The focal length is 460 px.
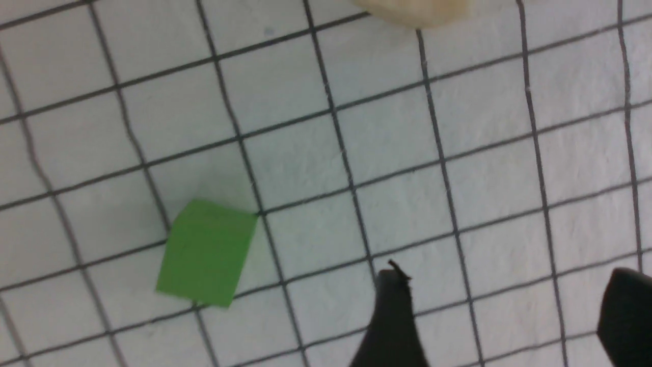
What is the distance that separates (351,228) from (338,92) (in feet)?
0.228

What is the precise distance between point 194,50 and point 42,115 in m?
0.078

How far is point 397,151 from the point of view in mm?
232

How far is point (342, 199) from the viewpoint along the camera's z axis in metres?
0.235

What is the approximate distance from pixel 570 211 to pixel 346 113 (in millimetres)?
130

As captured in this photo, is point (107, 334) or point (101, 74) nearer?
point (101, 74)

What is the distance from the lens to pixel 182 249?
199 millimetres

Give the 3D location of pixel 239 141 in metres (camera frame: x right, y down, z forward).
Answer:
(-0.044, -0.023, 0.226)

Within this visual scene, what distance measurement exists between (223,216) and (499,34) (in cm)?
15.8

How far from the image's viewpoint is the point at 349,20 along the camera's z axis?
21.7 centimetres

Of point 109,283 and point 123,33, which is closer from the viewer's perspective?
point 123,33

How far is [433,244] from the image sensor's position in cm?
24.4

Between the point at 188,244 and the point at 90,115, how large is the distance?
0.081m

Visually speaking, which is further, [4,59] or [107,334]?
[107,334]

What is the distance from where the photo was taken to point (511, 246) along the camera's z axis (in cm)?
24.7

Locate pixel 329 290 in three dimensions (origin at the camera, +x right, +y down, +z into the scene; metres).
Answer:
(0.000, 0.054, 0.246)

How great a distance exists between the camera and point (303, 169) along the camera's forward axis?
0.756 feet

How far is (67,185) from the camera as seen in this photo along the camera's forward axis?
22.5cm

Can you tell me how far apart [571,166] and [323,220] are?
0.131 meters

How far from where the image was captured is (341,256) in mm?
242

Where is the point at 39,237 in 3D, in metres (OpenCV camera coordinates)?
(-0.144, 0.024, 0.229)
